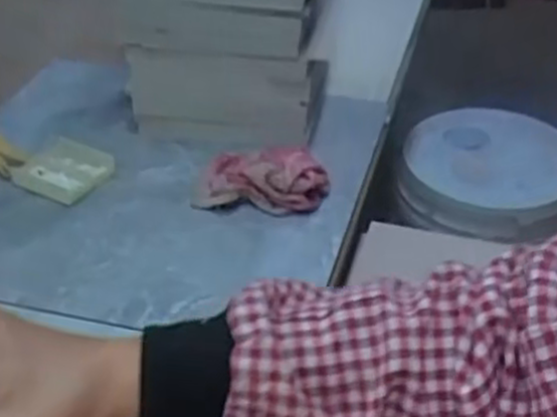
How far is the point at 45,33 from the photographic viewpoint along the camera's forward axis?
4.326 ft

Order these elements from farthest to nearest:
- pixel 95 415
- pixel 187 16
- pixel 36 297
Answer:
pixel 187 16 → pixel 36 297 → pixel 95 415

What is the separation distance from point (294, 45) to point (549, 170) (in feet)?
2.442

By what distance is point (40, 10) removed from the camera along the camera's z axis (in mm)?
1290

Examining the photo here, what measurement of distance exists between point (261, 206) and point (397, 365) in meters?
0.363

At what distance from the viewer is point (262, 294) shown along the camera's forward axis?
37.4 centimetres

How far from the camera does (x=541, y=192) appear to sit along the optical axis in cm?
129.6

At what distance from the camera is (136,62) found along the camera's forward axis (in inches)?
30.50

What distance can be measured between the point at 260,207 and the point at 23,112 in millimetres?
300

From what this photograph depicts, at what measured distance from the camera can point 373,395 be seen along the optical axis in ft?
1.185

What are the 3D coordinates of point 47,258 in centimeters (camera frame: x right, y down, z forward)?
(-19.1, 4.2, 65.4)

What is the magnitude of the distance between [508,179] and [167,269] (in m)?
0.825

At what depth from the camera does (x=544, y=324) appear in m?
0.333

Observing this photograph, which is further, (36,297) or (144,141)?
(144,141)

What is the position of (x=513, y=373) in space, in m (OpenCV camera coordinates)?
(0.107, 0.075, 0.353)

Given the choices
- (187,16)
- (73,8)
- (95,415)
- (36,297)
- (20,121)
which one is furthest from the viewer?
(73,8)

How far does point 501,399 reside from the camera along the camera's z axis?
1.158 feet

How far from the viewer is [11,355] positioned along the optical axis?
347 mm

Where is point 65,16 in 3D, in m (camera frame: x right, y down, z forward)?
(-0.338, -0.302, 1.293)

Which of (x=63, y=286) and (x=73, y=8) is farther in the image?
(x=73, y=8)

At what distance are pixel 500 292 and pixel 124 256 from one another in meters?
0.375

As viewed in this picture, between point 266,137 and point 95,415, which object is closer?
point 95,415

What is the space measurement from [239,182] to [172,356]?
1.149 feet
